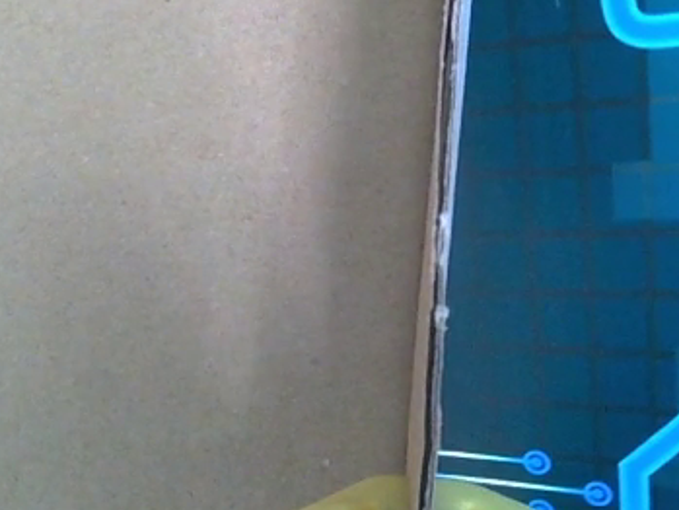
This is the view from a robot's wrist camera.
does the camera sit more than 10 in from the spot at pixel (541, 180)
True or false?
true
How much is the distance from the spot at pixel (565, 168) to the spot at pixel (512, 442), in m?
0.188
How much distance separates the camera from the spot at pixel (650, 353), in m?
0.440
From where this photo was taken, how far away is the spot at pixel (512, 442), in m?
0.499
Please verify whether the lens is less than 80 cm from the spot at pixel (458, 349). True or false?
true
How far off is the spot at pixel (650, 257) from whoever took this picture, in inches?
16.7
